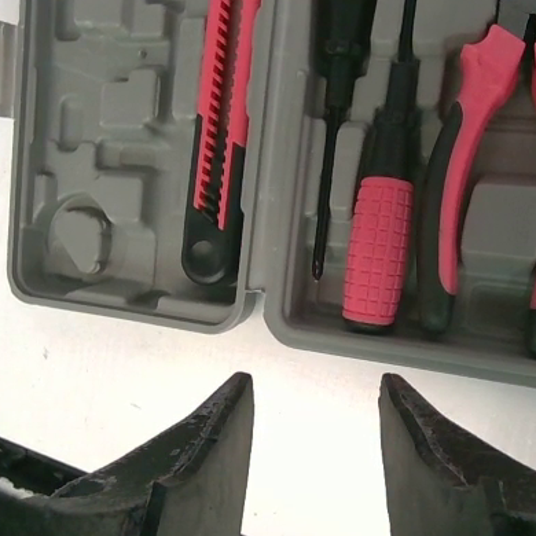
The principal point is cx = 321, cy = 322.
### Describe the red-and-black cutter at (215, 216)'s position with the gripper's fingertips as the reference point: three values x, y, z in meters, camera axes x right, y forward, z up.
(-0.042, 0.069, 0.060)

